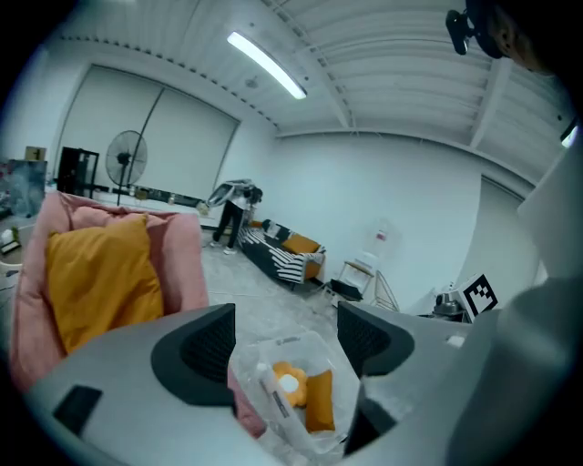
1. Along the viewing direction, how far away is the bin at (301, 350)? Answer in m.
Approx. 0.83m
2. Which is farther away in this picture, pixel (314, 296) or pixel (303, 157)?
Pixel (303, 157)
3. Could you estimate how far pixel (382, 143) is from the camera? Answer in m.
Approx. 1.73m
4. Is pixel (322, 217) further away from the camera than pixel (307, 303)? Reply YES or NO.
YES
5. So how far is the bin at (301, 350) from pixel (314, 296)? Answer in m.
Approx. 1.08m
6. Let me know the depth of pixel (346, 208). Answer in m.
Approx. 2.06m
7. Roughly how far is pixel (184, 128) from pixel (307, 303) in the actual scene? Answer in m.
Approx. 3.67m
